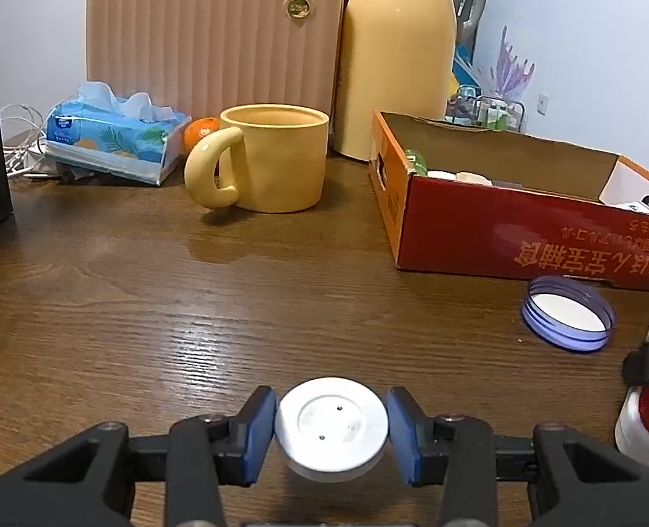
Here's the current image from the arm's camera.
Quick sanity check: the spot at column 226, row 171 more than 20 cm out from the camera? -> Yes.
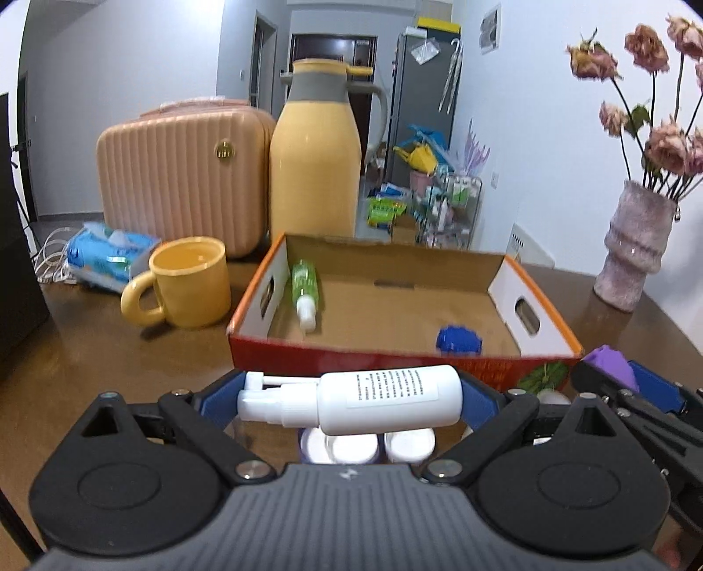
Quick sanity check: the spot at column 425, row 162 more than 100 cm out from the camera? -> Yes.
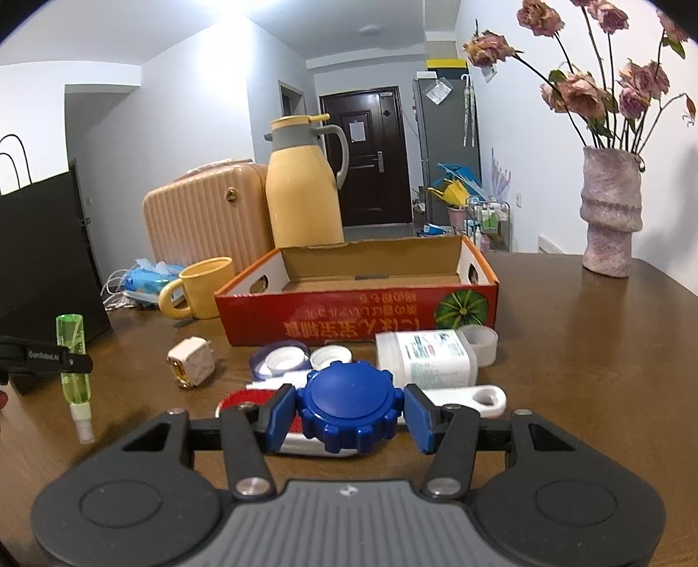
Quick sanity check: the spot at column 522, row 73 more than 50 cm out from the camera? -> Yes.
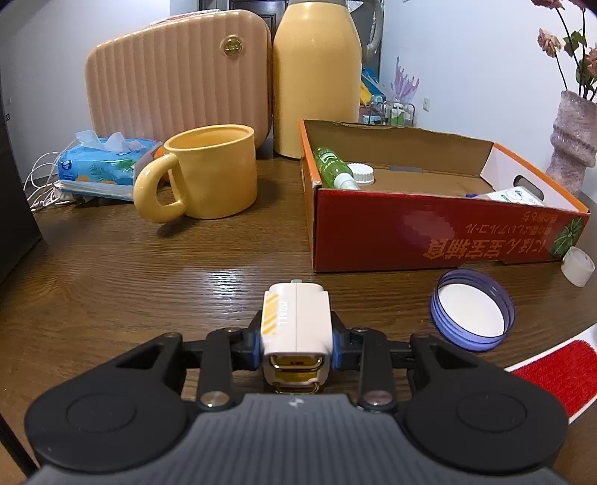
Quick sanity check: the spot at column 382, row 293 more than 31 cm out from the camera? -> No.
